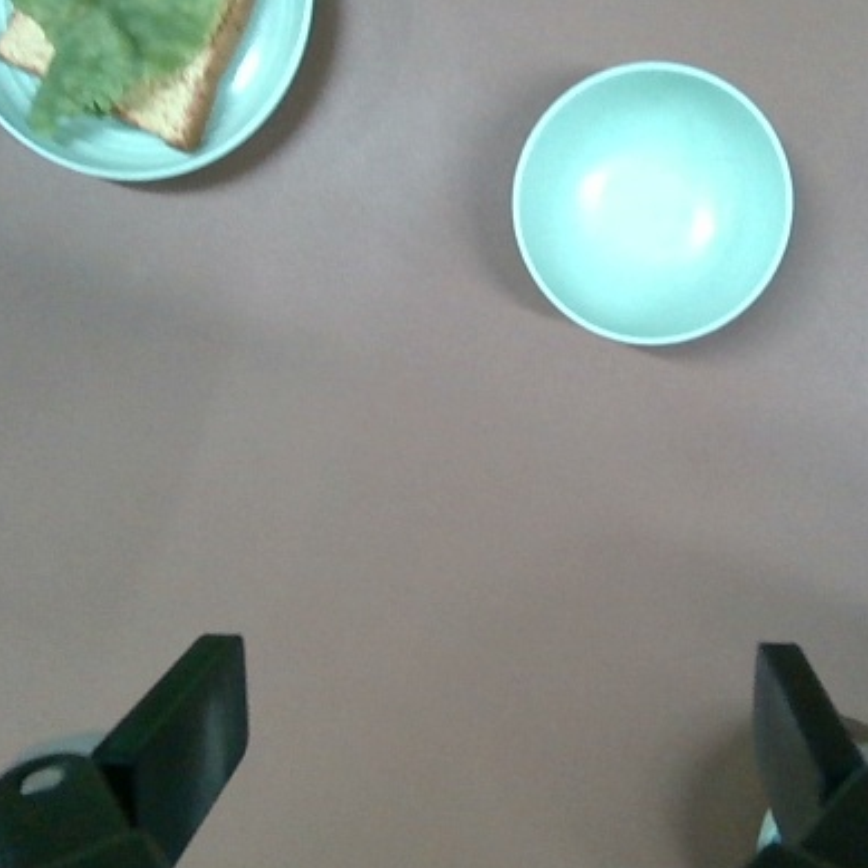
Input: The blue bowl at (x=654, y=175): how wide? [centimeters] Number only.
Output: 13.5
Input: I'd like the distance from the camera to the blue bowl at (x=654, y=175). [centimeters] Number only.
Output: 46.1
